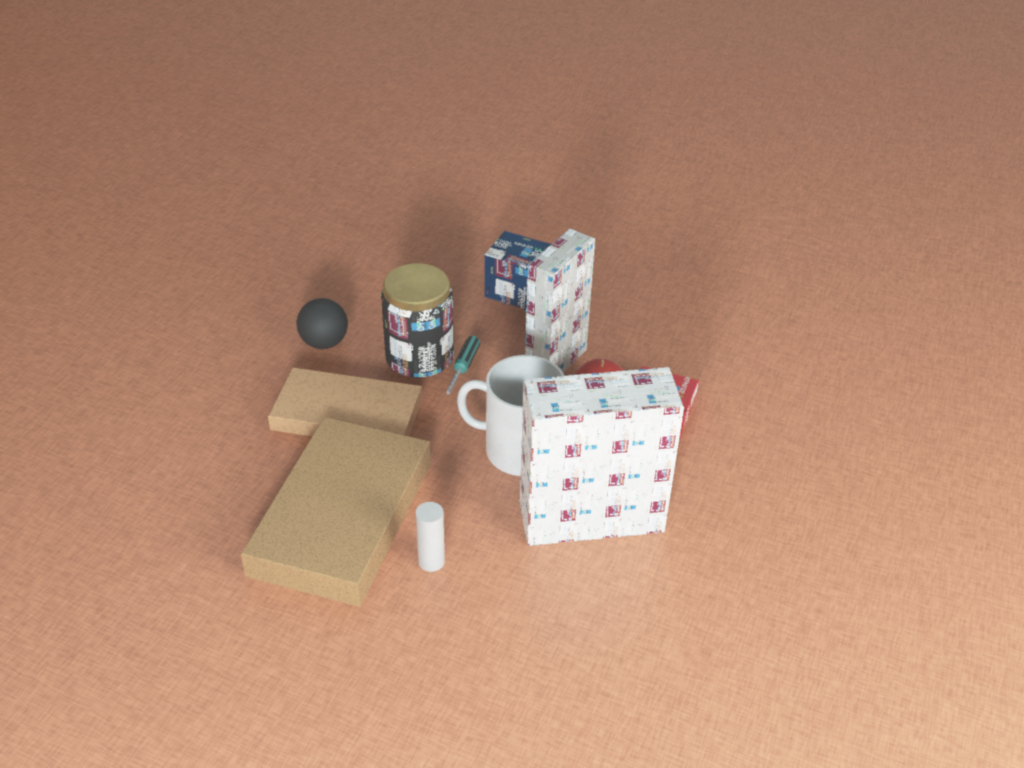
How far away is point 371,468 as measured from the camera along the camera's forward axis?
137.6cm

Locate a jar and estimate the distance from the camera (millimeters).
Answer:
(417, 320), 1480 millimeters

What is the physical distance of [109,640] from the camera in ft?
4.08

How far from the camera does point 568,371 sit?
156.4 centimetres

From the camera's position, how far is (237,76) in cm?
212.6

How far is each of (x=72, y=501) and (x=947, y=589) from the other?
0.98 m

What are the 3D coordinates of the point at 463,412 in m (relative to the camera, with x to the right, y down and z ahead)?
(-0.058, 0.034, 1.438)

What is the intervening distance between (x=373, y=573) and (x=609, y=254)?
66.6 cm

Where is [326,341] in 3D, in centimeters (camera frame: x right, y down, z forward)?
(-23.8, -5.5, 155.3)

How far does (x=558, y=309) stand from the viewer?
146.8cm

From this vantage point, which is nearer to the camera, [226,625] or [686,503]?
[226,625]

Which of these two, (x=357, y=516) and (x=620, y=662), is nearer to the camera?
(x=620, y=662)

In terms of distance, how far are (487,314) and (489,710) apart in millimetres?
618

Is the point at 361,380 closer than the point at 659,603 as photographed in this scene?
No

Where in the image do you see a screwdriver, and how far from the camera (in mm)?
[464,358], 1552 mm

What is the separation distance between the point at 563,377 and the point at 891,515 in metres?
0.43

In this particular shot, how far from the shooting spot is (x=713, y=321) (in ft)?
5.40

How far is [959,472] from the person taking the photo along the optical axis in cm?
144.3

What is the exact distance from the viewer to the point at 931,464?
1.45 meters
